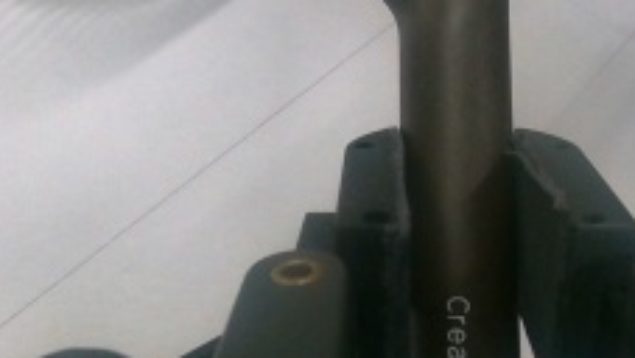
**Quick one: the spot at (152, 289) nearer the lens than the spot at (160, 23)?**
yes

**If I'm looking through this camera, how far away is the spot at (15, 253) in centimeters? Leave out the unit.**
22.6

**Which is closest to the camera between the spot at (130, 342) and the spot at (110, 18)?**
spot at (130, 342)

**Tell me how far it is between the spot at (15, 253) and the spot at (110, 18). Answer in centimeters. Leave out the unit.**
11.9

